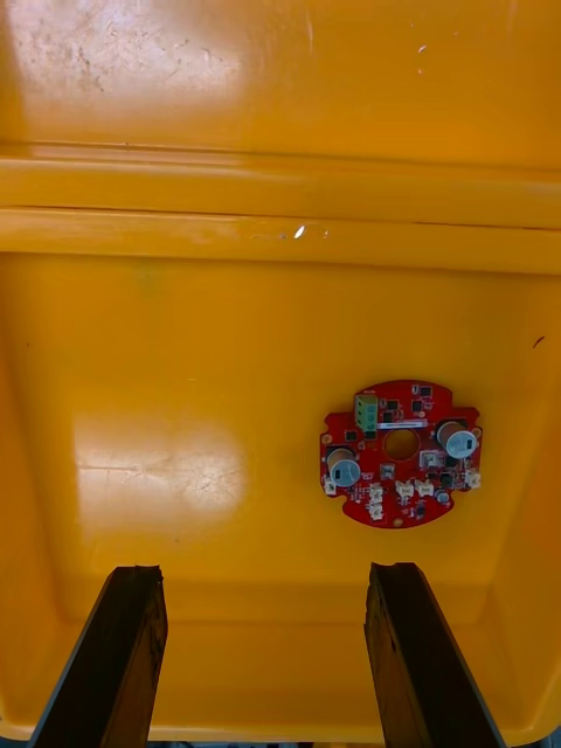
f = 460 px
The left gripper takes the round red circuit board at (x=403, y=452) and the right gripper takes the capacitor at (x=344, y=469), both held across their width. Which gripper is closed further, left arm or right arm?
right arm
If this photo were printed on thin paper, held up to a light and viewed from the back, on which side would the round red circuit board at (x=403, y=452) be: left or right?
left
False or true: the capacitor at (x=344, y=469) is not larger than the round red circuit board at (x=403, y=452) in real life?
true
